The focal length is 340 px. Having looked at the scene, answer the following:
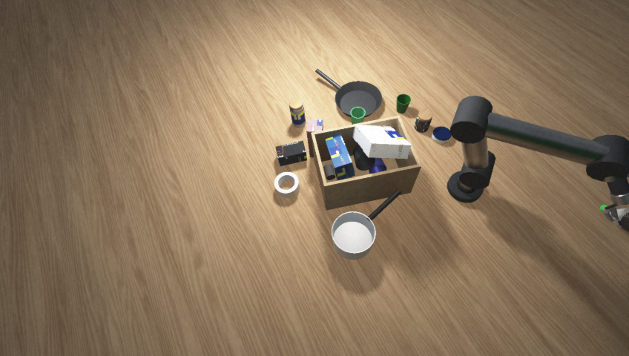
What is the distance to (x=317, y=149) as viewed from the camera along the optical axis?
4.420 feet

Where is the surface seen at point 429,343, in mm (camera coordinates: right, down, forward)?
(404, 580, 1173)

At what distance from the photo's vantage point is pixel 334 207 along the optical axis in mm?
1440

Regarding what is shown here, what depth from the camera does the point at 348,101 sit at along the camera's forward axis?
1.750m

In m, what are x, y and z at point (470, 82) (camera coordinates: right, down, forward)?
(0.824, -0.503, 1.767)

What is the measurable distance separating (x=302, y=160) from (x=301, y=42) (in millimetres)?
849

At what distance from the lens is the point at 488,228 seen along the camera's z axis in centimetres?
136.6

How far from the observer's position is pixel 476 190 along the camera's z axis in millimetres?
1417

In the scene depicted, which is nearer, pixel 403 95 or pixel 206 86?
pixel 403 95

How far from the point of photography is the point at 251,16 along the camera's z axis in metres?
2.167

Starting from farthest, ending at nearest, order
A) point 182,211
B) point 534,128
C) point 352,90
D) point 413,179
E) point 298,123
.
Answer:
1. point 352,90
2. point 298,123
3. point 182,211
4. point 413,179
5. point 534,128

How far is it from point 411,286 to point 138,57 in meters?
1.990

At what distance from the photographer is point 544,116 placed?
64.09 inches

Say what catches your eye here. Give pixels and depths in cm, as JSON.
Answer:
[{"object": "pot", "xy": [357, 231], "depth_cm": 139.0}, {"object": "cup", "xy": [403, 103], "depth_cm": 169.4}, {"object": "can", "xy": [441, 135], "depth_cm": 156.8}]

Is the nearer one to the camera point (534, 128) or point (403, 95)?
point (534, 128)

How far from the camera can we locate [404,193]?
146.5 centimetres

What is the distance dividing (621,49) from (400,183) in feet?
5.142

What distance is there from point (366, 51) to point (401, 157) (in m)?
0.931
